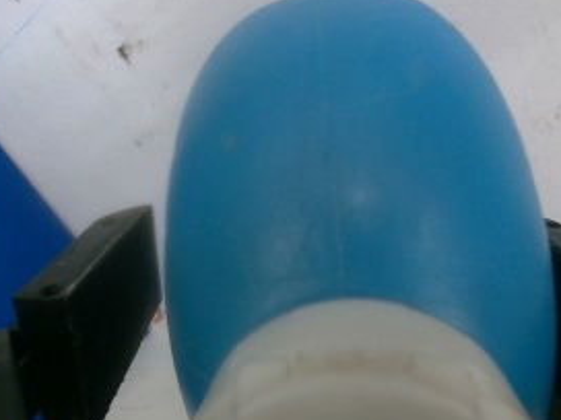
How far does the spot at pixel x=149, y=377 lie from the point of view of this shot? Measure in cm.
I'd estimate 25.7 cm.
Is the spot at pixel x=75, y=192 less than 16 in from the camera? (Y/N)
Y.
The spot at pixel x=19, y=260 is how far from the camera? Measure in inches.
Somewhere near 7.8 in.
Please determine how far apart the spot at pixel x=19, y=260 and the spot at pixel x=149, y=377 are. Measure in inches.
roughly 4.1 in
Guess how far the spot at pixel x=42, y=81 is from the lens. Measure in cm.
Depth: 22.0 cm.
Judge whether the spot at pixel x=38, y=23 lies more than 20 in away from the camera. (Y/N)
N.
